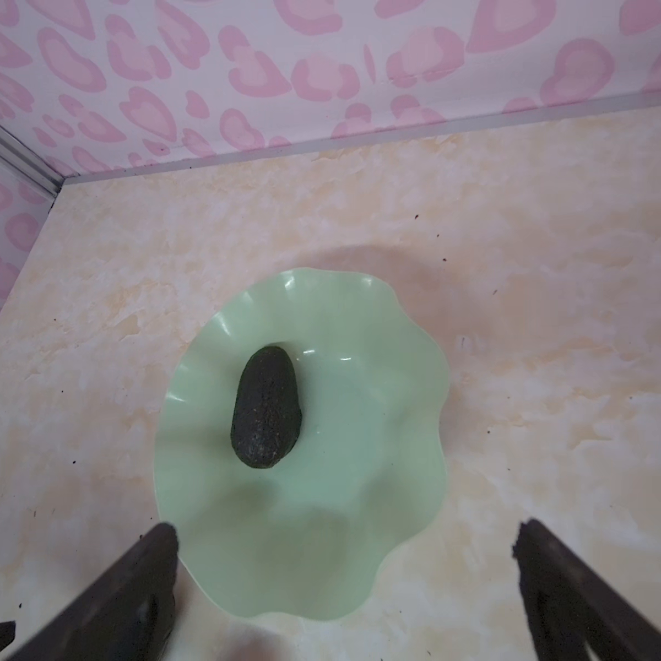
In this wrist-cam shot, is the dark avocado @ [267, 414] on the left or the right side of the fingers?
left

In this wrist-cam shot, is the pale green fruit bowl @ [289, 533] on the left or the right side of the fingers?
left

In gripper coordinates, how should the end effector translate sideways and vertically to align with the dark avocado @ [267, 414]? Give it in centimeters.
5.5 to the left / 9.4 down

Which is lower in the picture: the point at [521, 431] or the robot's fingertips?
the robot's fingertips

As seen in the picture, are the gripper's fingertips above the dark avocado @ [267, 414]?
no

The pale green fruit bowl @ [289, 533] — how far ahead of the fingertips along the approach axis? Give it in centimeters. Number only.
12.2

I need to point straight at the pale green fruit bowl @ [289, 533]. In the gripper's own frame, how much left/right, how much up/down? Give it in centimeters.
3.8 to the left / 16.4 down

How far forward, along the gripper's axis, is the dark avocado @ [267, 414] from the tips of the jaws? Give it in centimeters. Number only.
16.4

